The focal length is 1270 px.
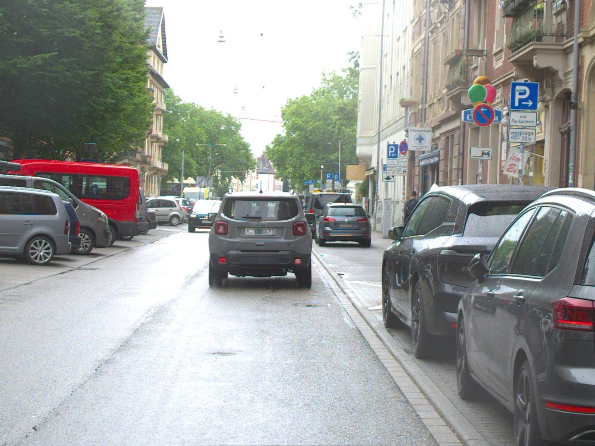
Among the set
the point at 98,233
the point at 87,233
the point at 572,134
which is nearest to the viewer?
the point at 572,134

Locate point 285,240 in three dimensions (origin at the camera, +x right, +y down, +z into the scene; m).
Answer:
(-0.20, 0.29, 21.15)

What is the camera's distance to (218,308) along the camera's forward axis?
1750 cm

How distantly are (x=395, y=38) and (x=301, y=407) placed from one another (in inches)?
2273

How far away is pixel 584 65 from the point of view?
926 inches

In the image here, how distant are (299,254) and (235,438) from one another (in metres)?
13.0

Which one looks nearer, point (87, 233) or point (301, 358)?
point (301, 358)

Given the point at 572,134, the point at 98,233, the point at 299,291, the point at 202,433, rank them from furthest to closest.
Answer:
the point at 98,233 > the point at 572,134 > the point at 299,291 > the point at 202,433

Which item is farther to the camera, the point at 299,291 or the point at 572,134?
the point at 572,134

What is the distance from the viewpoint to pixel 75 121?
155ft

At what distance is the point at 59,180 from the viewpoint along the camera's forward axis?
32406 millimetres

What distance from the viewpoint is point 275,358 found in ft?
39.8

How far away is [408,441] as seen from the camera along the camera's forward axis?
8.09 meters

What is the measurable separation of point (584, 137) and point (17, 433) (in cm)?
1655

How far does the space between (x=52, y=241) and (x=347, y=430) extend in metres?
19.9

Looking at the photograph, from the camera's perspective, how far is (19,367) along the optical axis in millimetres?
11188

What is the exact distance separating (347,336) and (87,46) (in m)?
29.2

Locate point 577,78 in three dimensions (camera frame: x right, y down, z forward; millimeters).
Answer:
(5265, -2699, 24037)

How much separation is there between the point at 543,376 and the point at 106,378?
5.24 m

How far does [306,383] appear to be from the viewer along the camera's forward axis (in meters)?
10.6

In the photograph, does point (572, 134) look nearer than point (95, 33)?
Yes

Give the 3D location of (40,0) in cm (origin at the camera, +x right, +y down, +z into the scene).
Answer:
(-799, -686, 3952)

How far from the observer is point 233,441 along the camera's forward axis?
807 cm
